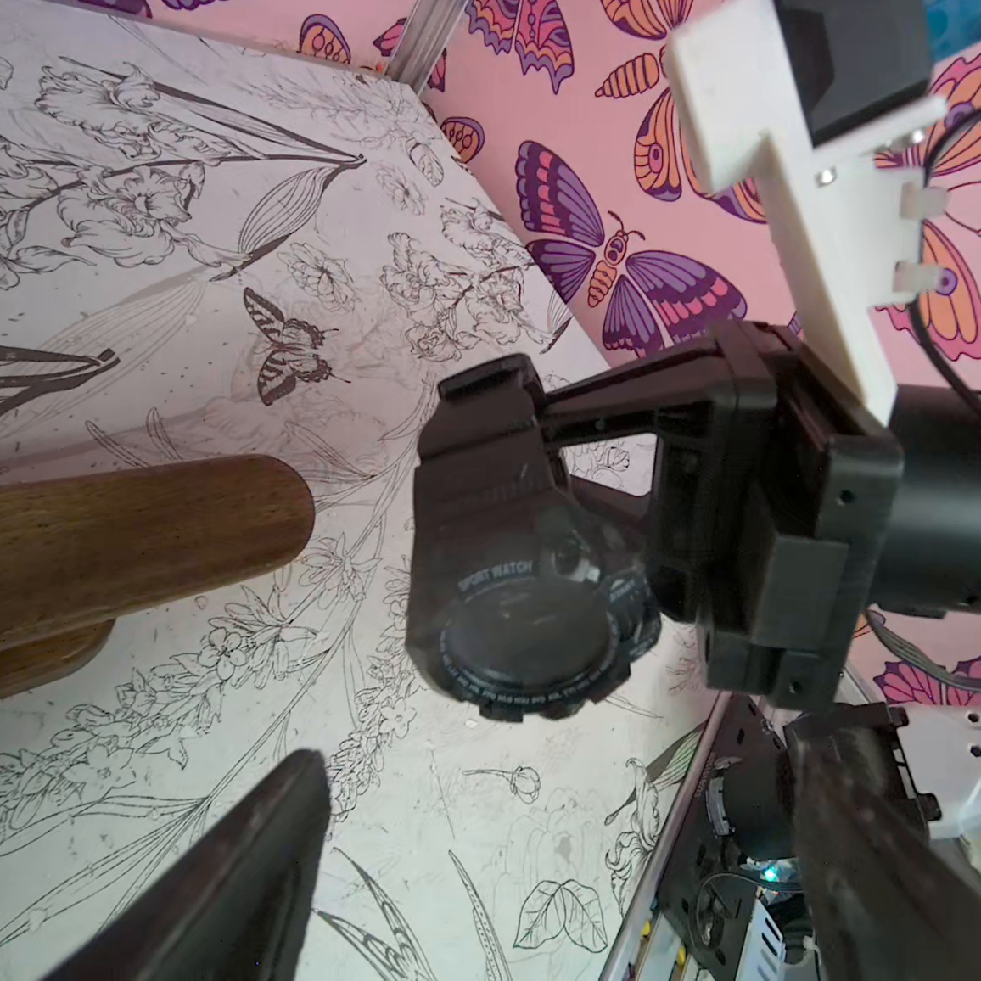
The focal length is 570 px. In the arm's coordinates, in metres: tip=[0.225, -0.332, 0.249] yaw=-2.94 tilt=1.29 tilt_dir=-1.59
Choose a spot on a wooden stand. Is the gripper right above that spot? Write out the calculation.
Wooden stand: at (19, 565)
Going straight down, the gripper lands at: (205, 928)
Gap right in the picture ≈ -0.108 m
Gap up in the picture ≈ 0.075 m
Picture right, in the arm's axes = (cos(yaw), sin(yaw)) = (cos(-2.94), sin(-2.94)) = (-0.980, -0.200)
Picture up, in the arm's axes = (-sin(yaw), cos(yaw)) = (0.200, -0.980)
Move = gap right × picture right + gap up × picture up = -0.108 × (-0.980, -0.200) + 0.075 × (0.200, -0.980) = (0.121, -0.052) m
Goal = tip + move = (0.225, -0.332) + (0.121, -0.052) = (0.346, -0.384) m
Distance to move = √(0.121² + (-0.052)²) = 0.132 m
Lined up (within 0.02 m)? 0.132 ≥ 0.02, so no
